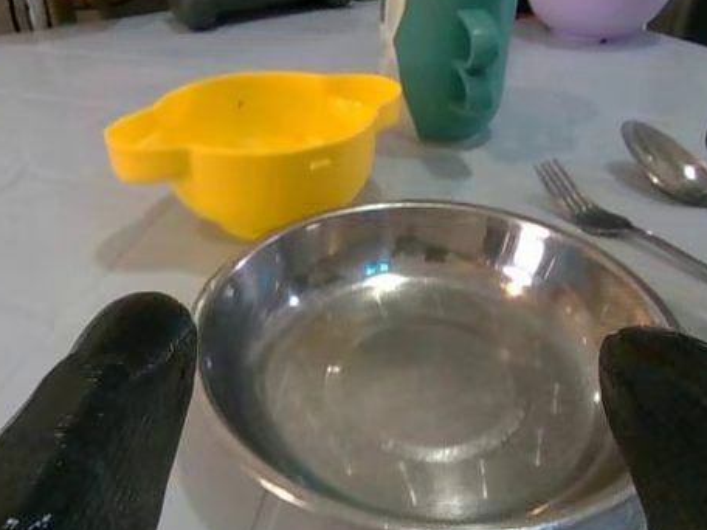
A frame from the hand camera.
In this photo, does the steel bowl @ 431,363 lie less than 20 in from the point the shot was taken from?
Yes.

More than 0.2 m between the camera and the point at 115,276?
Yes.

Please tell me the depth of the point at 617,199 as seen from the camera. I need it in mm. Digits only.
344

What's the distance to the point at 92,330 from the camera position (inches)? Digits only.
3.3

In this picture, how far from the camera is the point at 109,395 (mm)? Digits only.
70

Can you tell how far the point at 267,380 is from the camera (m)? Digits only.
0.221

